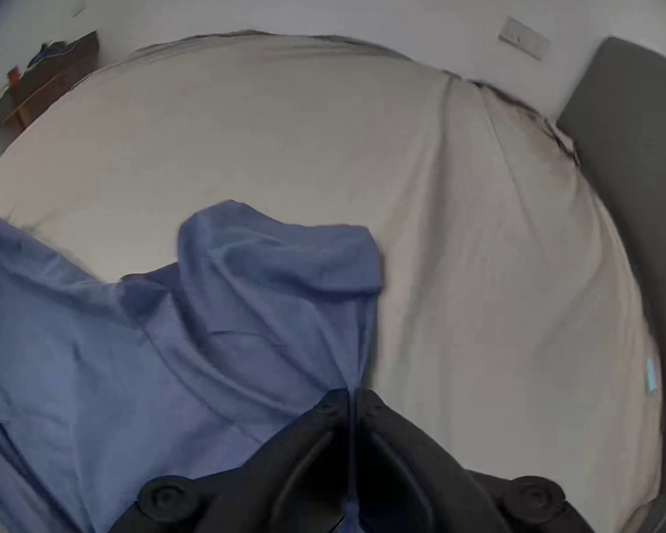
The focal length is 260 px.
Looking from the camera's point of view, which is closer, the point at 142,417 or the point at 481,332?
the point at 142,417

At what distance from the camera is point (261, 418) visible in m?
0.130

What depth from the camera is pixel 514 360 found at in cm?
16.6

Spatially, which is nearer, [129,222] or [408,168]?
[129,222]

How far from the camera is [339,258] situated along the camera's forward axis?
18.3 cm

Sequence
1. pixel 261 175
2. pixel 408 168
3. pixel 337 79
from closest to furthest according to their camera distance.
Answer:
pixel 261 175, pixel 408 168, pixel 337 79

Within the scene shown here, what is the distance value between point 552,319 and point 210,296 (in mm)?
306

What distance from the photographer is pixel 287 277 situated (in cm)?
17.2

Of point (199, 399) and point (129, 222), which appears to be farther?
point (129, 222)

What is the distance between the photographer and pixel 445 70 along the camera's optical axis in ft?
2.259

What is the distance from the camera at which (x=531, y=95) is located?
623 millimetres

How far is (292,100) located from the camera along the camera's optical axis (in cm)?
34.1

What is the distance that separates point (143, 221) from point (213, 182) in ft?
0.251

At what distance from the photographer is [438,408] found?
144 mm

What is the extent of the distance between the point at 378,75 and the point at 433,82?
0.589 ft

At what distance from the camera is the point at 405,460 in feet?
0.182

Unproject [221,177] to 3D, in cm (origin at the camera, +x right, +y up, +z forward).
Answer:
(-11.1, 8.9, 23.2)

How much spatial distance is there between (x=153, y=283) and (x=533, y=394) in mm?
312

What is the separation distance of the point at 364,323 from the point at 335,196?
122mm

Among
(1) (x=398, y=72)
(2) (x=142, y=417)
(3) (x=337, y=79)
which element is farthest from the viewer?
(1) (x=398, y=72)

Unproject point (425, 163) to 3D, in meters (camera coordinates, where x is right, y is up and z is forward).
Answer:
(0.109, 0.126, 0.285)

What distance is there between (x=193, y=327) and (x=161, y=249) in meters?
0.077

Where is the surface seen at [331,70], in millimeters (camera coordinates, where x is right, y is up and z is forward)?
(-10, 425, 457)
